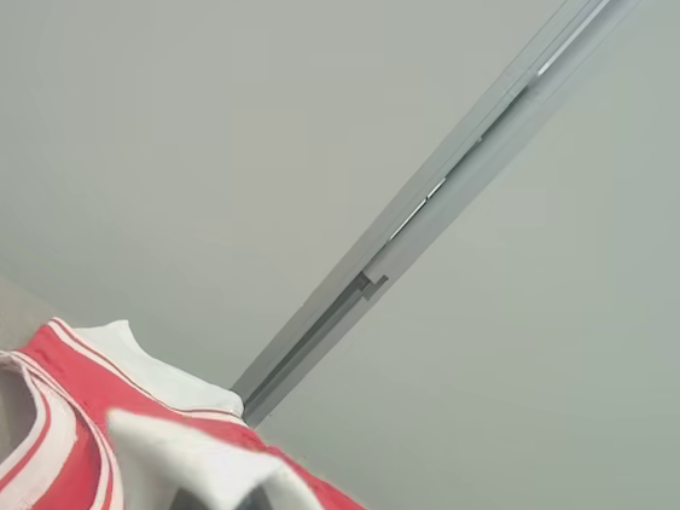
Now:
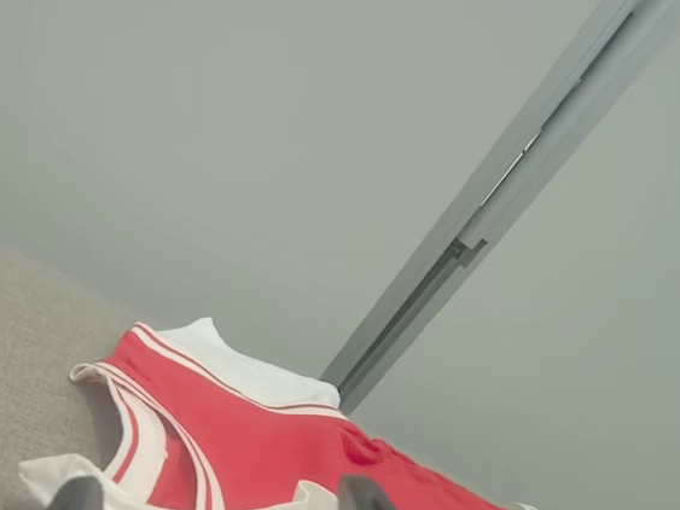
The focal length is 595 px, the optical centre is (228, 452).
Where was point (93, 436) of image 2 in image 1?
[3, 420]
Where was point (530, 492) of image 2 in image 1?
out of view
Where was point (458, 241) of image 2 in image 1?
[363, 274]
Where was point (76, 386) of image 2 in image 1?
out of view
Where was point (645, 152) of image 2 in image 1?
[530, 213]
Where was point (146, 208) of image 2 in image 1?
[73, 207]
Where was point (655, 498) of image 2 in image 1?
out of view
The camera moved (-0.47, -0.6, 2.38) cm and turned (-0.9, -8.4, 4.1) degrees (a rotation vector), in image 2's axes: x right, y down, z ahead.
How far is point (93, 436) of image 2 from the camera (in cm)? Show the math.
Match in image 1: (3, 420)
Lens distortion: small
With the camera's turn undone = (3, 420) rotated by (0.9, 8.4, -4.1) degrees = (96, 425)
Parallax in y = 425 - 436 = -11 px
Pixels from centre = 425 - 452 = -27 px
Depth = (focal length · move down - pixels from centre · move ahead) / parallax = (595 · (-0.6) - (-27) · 2.38) / (-11) = (-357 - (-64.26)) / (-11) = -292.74 / (-11) = 26.6 cm
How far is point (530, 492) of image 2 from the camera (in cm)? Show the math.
Match in image 1: out of view, so can't triangulate
Estimated depth ≈ 79.9 cm
